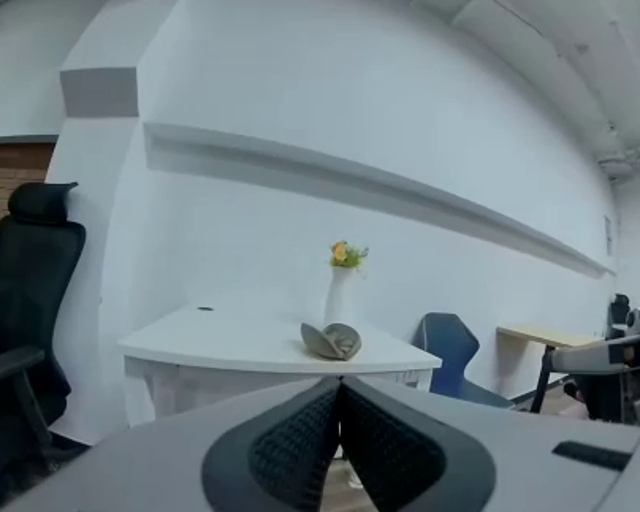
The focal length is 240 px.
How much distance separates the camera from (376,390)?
0.305 ft

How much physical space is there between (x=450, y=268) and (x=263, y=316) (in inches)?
44.59

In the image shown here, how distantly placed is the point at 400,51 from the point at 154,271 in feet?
6.043

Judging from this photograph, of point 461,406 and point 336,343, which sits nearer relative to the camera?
point 461,406

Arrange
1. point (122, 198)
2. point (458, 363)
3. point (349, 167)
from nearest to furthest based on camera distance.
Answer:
point (122, 198) < point (349, 167) < point (458, 363)

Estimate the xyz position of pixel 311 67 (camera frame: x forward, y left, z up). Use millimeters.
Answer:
(1028, 57, 955)

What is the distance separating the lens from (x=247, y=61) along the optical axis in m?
0.951

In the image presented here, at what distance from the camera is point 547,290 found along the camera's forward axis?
1.684 meters

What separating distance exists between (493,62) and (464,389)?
2.608 metres

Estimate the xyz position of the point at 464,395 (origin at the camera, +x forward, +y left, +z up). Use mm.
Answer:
(1068, -784, -772)

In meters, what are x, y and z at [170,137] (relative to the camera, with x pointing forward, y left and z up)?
(0.960, 0.704, 0.551)

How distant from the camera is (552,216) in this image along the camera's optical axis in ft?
4.941

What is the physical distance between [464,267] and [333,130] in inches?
45.72

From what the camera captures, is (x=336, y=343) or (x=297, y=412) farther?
(x=336, y=343)

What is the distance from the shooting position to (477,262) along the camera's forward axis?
1433 mm

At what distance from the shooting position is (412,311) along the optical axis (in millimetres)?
1279

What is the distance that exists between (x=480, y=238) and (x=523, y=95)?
158.2 cm

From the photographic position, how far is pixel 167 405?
48.3cm

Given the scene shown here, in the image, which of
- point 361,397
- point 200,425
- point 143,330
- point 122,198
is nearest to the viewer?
point 200,425

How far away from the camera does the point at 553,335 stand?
124.6 centimetres

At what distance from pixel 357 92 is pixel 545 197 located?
178.0 centimetres

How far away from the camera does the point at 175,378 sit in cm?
47.1

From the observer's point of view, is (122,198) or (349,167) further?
(349,167)
